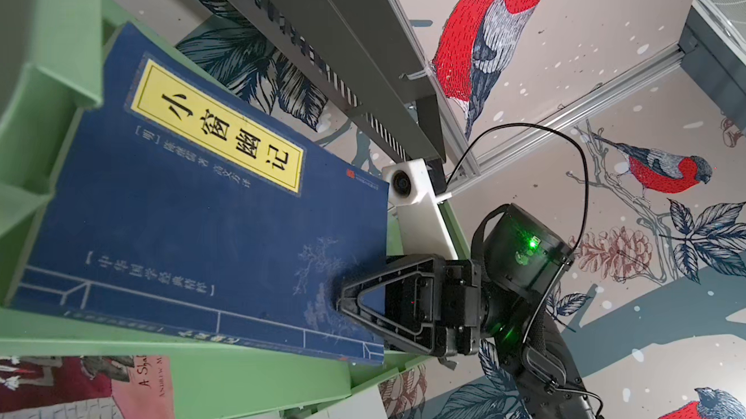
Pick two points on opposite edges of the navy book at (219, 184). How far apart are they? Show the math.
Physical size ≈ 12.1 cm
Edge pixels: (193, 338), (235, 96)
Apparent size = sqrt((235 - 193)^2 + (338 - 96)^2) = 246 px
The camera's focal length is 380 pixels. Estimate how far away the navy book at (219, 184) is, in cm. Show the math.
Distance from the camera = focal length * physical size / apparent size = 380 * 12.1 / 246 = 18.7 cm
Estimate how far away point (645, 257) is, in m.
0.80
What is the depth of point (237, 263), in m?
0.19
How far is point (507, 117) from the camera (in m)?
0.86
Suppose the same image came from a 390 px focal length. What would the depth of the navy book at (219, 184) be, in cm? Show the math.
Distance from the camera = focal length * physical size / apparent size = 390 * 12.1 / 246 = 19.2 cm
